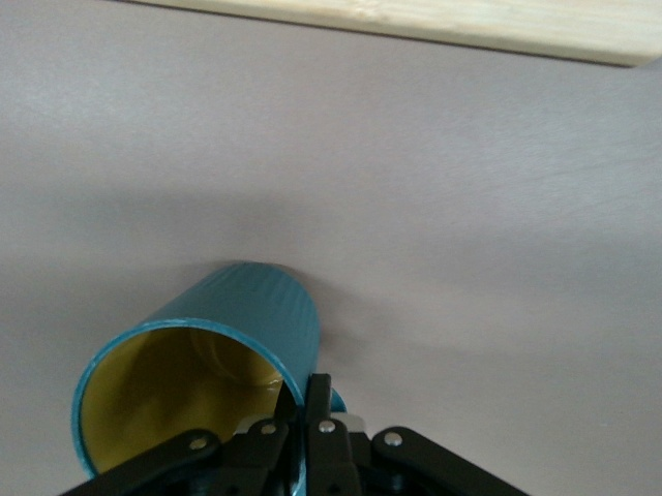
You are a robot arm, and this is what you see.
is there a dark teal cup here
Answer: yep
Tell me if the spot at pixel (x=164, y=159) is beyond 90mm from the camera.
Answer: yep
